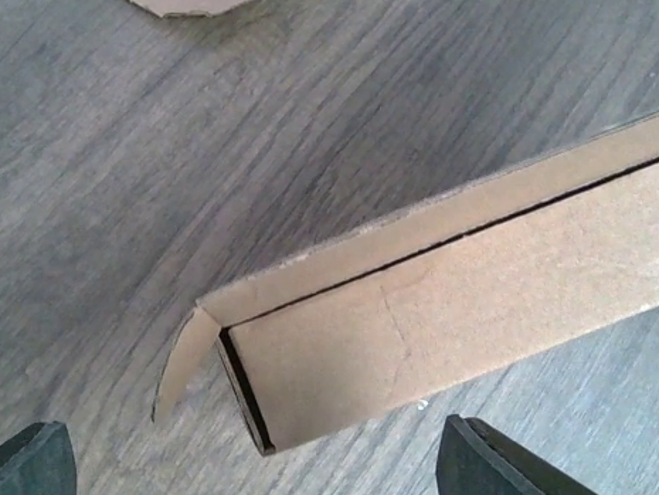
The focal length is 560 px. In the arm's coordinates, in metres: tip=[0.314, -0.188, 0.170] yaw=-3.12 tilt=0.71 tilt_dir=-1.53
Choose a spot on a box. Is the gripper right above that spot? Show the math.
Box: at (526, 258)
Spot straight below the gripper: (259, 447)
Gap right in the picture ≈ 0.061 m
Gap up in the picture ≈ 0.040 m
Picture right, in the arm's axes = (cos(yaw), sin(yaw)) = (cos(-3.12), sin(-3.12)) = (-1.000, -0.022)
Picture up, in the arm's axes = (-sin(yaw), cos(yaw)) = (0.022, -1.000)
Move = gap right × picture right + gap up × picture up = 0.061 × (-1.000, -0.022) + 0.040 × (0.022, -1.000) = (-0.060, -0.041) m
Goal = tip + move = (0.314, -0.188) + (-0.060, -0.041) = (0.254, -0.229) m
Length of the move = √((-0.060)² + (-0.041)²) = 0.073 m
Lined up (within 0.02 m)? 0.073 ≥ 0.02, so no
